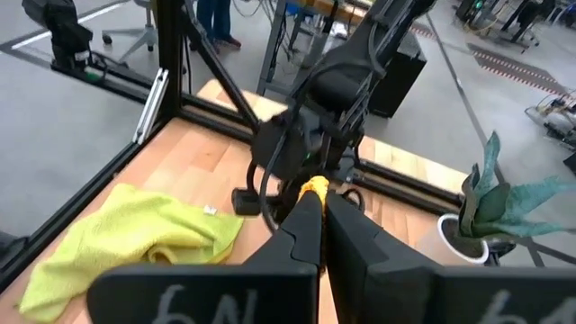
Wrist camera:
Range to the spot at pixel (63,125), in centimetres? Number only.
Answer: 148.2
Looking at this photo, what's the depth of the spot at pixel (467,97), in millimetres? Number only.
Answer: 3437
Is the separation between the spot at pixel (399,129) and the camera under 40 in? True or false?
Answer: False
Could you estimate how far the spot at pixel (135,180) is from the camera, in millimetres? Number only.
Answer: 511
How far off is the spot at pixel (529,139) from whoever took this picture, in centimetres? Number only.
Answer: 311.0
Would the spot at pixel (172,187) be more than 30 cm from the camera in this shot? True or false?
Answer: True
